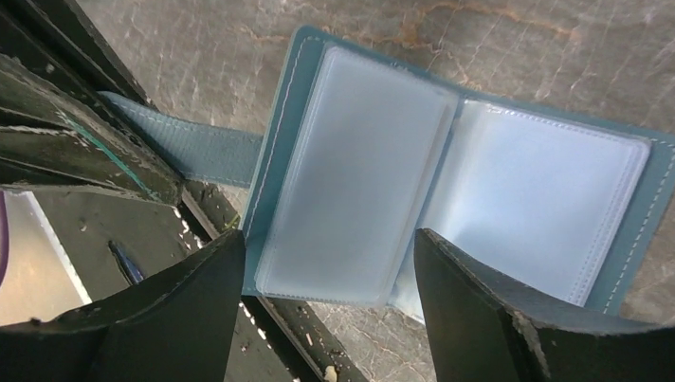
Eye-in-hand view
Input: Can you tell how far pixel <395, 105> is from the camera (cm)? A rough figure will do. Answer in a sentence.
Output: Pixel <395, 105> is at a depth of 15 centimeters.
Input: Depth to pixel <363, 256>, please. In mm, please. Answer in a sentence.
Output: Pixel <363, 256> sits 170 millimeters from the camera.
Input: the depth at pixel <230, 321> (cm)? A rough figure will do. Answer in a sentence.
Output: Relative to the camera, pixel <230, 321> sits at a depth of 13 centimeters.
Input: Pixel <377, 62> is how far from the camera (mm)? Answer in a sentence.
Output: Seen from the camera, pixel <377, 62> lies at a depth of 147 millimeters.
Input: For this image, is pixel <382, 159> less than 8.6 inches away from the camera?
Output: yes
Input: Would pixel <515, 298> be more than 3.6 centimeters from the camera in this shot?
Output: yes
